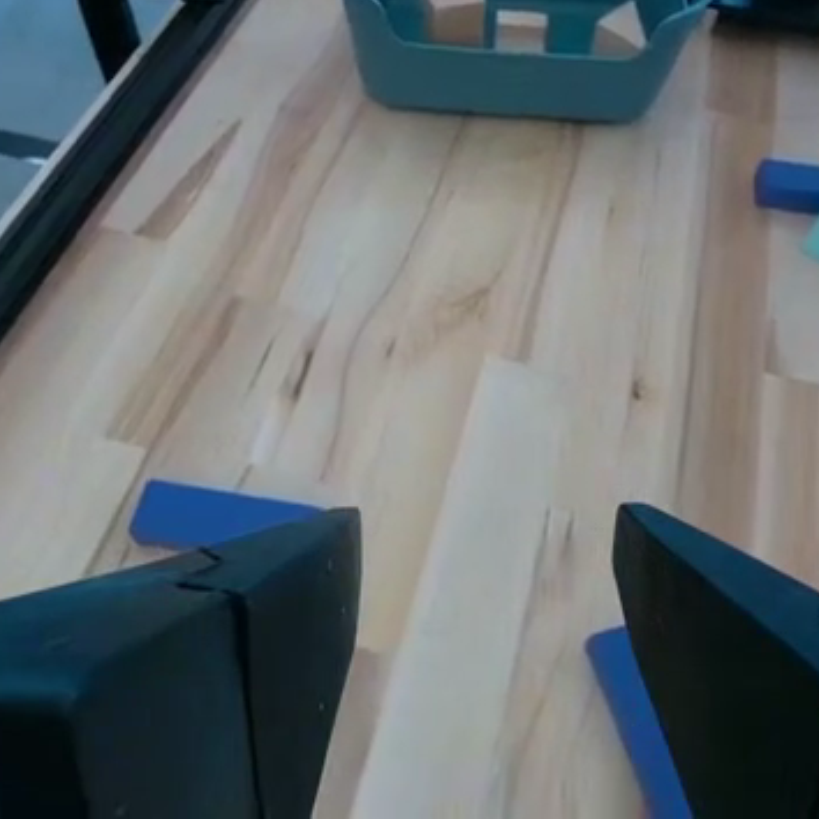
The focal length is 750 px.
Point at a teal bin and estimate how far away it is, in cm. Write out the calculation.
Position in the image: (561, 82)
Edge pixels: (357, 54), (679, 54)
Size in pixels = 679 − 357 = 322 px
Physical size ≈ 17.8 cm
Depth = focal length × physical size ÷ size in pixels = 750 × 17.8 ÷ 322 = 41.5 cm
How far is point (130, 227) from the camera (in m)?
0.402
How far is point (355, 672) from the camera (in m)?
0.284
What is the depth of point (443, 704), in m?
0.279
